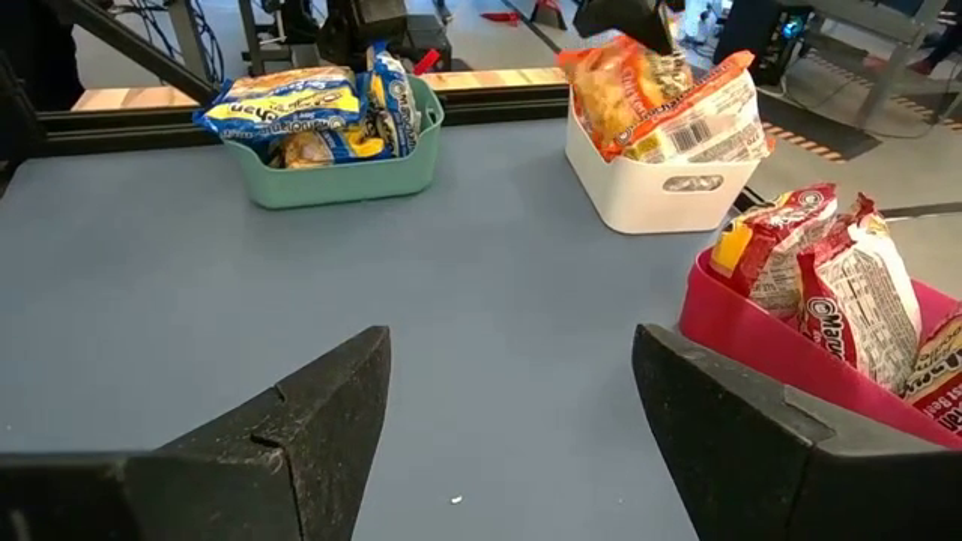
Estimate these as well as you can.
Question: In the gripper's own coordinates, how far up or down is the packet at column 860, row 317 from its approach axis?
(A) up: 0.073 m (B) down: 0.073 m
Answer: (B) down: 0.073 m

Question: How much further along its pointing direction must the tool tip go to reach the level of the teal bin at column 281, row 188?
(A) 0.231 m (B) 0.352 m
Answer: (B) 0.352 m

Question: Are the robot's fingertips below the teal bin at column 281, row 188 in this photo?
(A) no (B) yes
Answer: (B) yes

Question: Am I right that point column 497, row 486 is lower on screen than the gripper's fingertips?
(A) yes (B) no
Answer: (A) yes

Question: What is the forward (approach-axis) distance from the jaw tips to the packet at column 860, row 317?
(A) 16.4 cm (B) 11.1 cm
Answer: (A) 16.4 cm

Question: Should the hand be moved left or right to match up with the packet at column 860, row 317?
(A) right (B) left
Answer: (A) right

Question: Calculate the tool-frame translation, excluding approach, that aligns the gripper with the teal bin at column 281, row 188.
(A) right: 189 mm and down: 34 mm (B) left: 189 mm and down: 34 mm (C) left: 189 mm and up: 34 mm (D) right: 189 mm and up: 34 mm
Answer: (B) left: 189 mm and down: 34 mm

